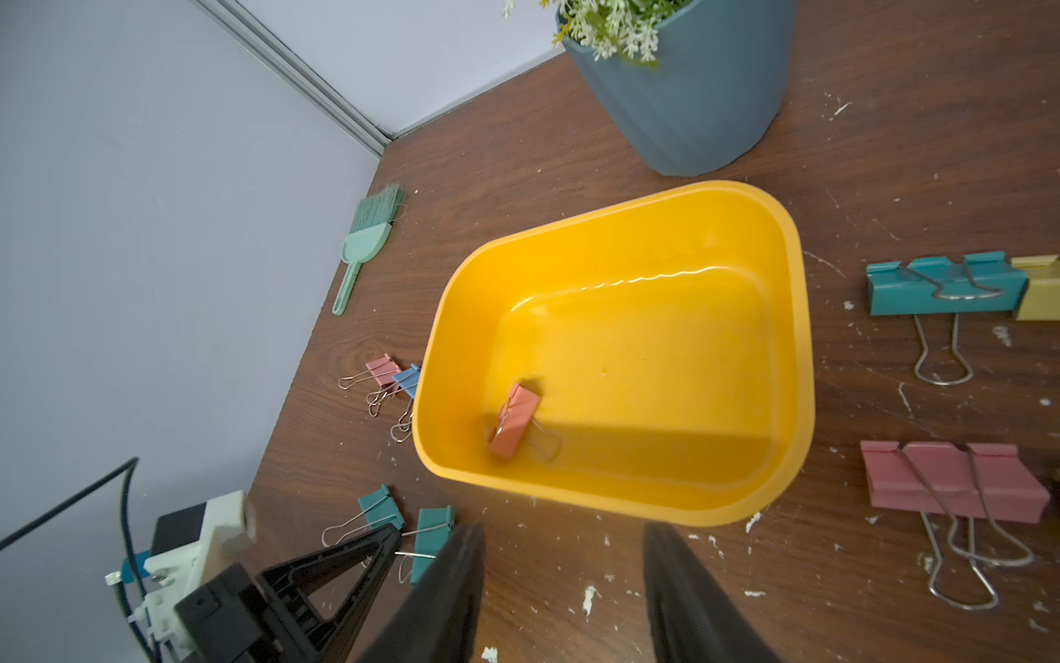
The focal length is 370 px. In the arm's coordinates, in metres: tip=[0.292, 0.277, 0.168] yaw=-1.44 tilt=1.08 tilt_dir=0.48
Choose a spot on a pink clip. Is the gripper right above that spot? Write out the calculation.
Pink clip: at (907, 493)
Going straight down, the gripper lands at: (694, 555)
Gap right in the image ≈ 0.098 m
Gap up in the image ≈ 0.022 m
Image right, in the arm's axes = (cos(yaw), sin(yaw)) = (cos(-1.44), sin(-1.44)) = (0.130, -0.991)
Image up, in the arm's axes = (-sin(yaw), cos(yaw)) = (0.991, 0.130)
Move = gap right × image right + gap up × image up = 0.098 × (0.130, -0.991) + 0.022 × (0.991, 0.130) = (0.035, -0.094) m
Target = tip + move = (0.292, 0.277) + (0.035, -0.094) = (0.327, 0.183) m
Length of the move = √(0.035² + (-0.094)²) = 0.100 m
Lined up (within 0.02 m)? 0.100 ≥ 0.02, so no
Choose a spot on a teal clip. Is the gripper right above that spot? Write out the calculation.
Teal clip: at (980, 284)
Going straight down, the gripper lands at: (694, 555)
Gap right in the image ≈ 0.150 m
Gap up in the image ≈ 0.101 m
Image right, in the arm's axes = (cos(yaw), sin(yaw)) = (cos(-1.44), sin(-1.44)) = (0.130, -0.991)
Image up, in the arm's axes = (-sin(yaw), cos(yaw)) = (0.991, 0.130)
Move = gap right × image right + gap up × image up = 0.150 × (0.130, -0.991) + 0.101 × (0.991, 0.130) = (0.120, -0.136) m
Target = tip + move = (0.292, 0.277) + (0.120, -0.136) = (0.412, 0.141) m
Length of the move = √(0.120² + (-0.136)²) = 0.181 m
Lined up (within 0.02 m)? 0.181 ≥ 0.02, so no
